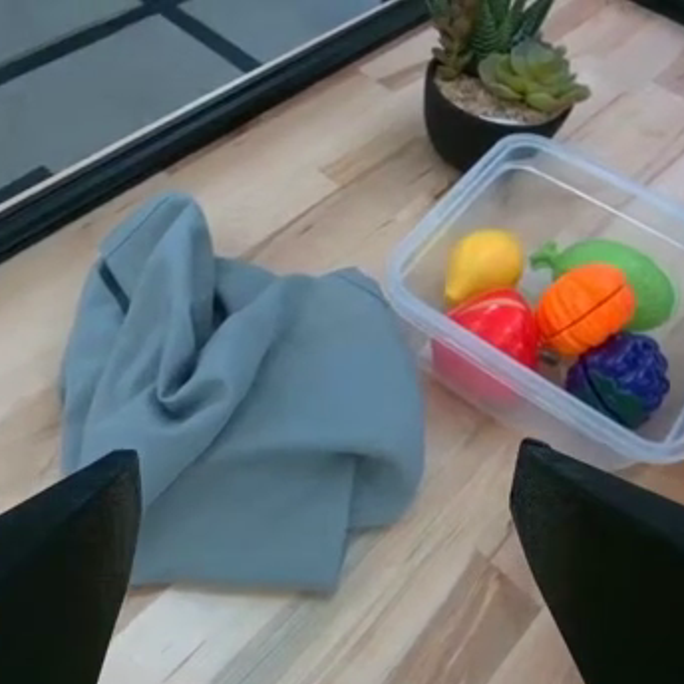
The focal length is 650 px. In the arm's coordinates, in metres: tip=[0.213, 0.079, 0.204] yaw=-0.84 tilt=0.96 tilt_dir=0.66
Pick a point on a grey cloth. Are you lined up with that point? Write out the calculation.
Grey cloth: at (241, 374)
Going straight down, the gripper lands at: (235, 679)
Gap right in the image ≈ -0.005 m
Gap up in the image ≈ 0.116 m
Image right, in the arm's axes = (cos(yaw), sin(yaw)) = (cos(-0.84), sin(-0.84)) = (0.667, -0.745)
Image up, in the arm's axes = (-sin(yaw), cos(yaw)) = (0.745, 0.667)
Move = gap right × image right + gap up × image up = -0.005 × (0.667, -0.745) + 0.116 × (0.745, 0.667) = (0.083, 0.081) m
New position = tip + move = (0.213, 0.079) + (0.083, 0.081) = (0.296, 0.160) m
Length of the move = √(0.083² + 0.081²) = 0.116 m
Lined up (within 0.02 m)? 0.116 ≥ 0.02, so no
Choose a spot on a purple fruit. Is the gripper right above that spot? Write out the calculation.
Purple fruit: at (617, 376)
Going straight down, the gripper lands at: (235, 679)
Gap right in the image ≈ 0.188 m
Gap up in the image ≈ 0.135 m
Image right, in the arm's axes = (cos(yaw), sin(yaw)) = (cos(-0.84), sin(-0.84)) = (0.667, -0.745)
Image up, in the arm's axes = (-sin(yaw), cos(yaw)) = (0.745, 0.667)
Move = gap right × image right + gap up × image up = 0.188 × (0.667, -0.745) + 0.135 × (0.745, 0.667) = (0.226, -0.050) m
New position = tip + move = (0.213, 0.079) + (0.226, -0.050) = (0.439, 0.029) m
Length of the move = √(0.226² + (-0.050)²) = 0.231 m
Lined up (within 0.02 m)? 0.231 ≥ 0.02, so no
